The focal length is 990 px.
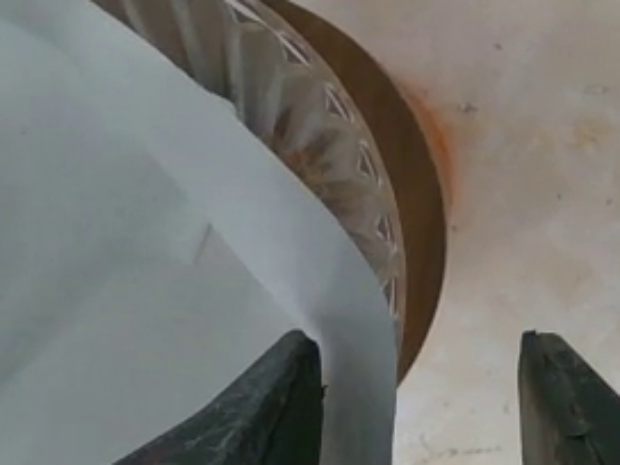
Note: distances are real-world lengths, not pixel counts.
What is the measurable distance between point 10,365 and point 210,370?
3.2 centimetres

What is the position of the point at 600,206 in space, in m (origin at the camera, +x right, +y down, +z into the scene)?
(0.097, -0.009, 0.318)

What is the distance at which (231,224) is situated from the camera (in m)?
0.14

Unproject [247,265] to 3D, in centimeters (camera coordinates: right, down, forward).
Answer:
(-0.8, 0.5, 14.0)

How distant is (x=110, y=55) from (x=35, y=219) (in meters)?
0.03

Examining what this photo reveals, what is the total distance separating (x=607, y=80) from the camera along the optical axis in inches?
12.33

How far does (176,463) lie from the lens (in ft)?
0.31

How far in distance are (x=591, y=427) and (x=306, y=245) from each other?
48 millimetres

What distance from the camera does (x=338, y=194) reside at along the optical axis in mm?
146

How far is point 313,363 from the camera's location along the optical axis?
13.5 centimetres

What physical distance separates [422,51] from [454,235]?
0.205 ft

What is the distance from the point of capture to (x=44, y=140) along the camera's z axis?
150mm

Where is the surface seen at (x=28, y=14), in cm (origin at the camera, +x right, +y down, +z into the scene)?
(-3.7, -2.9, 13.7)

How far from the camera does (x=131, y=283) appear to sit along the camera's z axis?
6.18 inches

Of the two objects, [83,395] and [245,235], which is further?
[83,395]

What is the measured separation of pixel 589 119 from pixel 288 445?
9.12 inches

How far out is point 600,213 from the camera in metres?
0.32

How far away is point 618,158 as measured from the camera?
31.5 centimetres

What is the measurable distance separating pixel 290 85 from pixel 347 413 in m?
0.05
